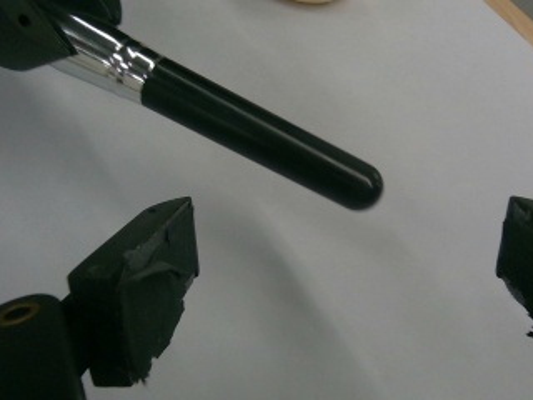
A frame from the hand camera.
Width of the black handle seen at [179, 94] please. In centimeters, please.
Approx. 1.4 cm
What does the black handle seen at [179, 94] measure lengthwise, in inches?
Approx. 2.9 in
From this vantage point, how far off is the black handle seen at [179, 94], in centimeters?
Approx. 10.3 cm
